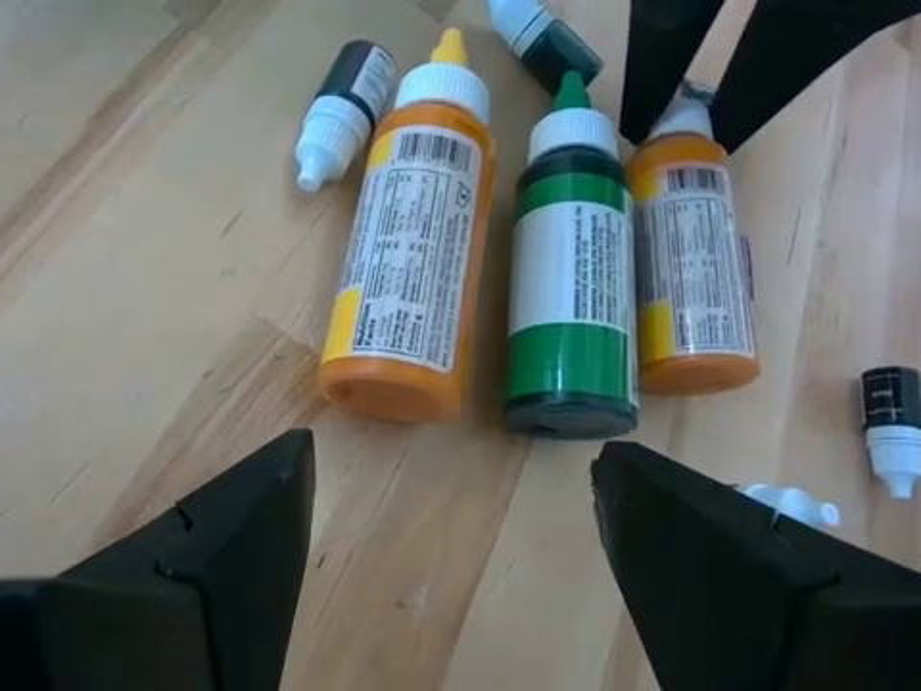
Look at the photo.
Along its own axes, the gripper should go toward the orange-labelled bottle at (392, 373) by 0.013 m left and 0.004 m up.
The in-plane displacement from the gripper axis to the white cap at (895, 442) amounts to 0.168 m right and 0.052 m down.
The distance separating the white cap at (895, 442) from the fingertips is 0.203 m.
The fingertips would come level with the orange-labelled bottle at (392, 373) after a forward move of 0.030 m.
